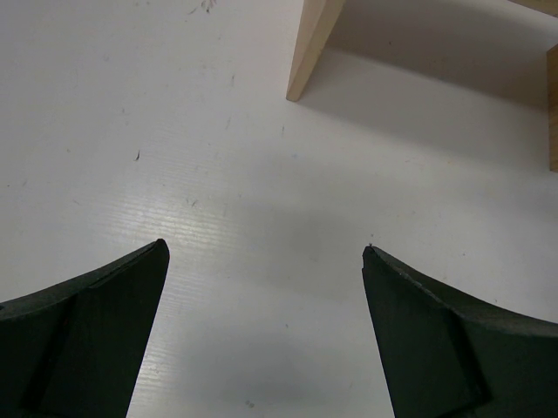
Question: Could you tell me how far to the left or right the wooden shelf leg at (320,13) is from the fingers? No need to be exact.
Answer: Estimate: 4 centimetres to the right.

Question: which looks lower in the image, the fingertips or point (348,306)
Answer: In the image, point (348,306) appears lower than the fingertips.

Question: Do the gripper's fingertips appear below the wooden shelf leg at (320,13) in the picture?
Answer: Yes.

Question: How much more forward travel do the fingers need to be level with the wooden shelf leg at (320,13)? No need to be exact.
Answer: 23 centimetres forward.

